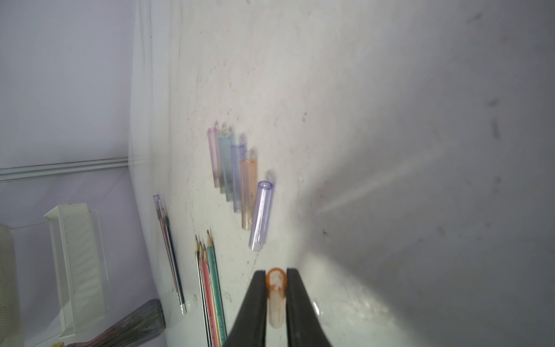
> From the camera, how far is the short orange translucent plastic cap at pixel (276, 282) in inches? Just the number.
3.4
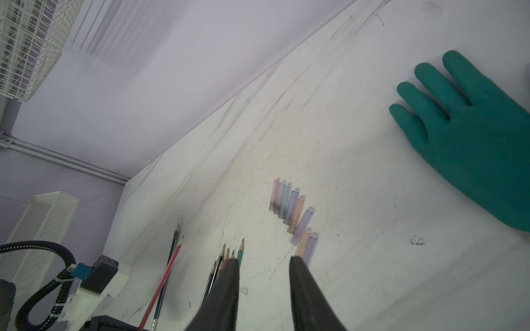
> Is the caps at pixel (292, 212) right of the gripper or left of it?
right
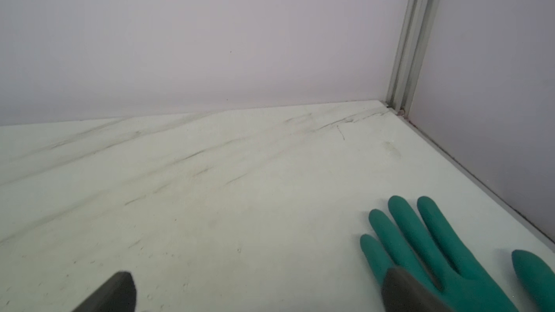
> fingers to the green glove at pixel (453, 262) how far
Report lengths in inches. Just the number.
7.2
